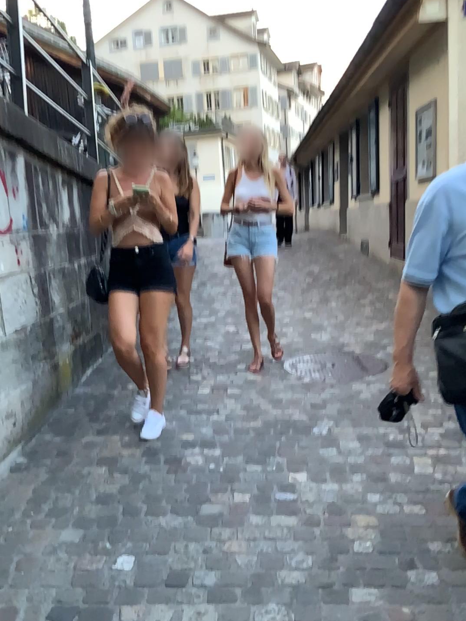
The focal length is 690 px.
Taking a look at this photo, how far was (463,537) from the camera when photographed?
7.79ft

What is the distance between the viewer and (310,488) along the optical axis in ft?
9.97

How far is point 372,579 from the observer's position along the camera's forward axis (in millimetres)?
2325

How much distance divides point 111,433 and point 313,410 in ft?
3.87

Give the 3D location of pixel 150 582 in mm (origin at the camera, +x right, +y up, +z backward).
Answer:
(-278, -920, -2321)

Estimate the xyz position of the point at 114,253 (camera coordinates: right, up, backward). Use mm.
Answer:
(-608, 291, -3567)

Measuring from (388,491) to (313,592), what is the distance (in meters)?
0.85

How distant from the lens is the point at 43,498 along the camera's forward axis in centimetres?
300

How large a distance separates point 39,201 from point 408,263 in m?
2.64

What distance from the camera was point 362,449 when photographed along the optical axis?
346 centimetres

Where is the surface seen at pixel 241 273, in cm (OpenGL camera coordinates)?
(6, 26, -490)

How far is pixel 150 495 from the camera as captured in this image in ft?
9.87

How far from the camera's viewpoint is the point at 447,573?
2349mm

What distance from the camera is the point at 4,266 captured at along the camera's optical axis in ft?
11.1

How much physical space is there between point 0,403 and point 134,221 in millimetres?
1114

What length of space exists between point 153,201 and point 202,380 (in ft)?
5.00

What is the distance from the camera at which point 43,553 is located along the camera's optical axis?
2528mm
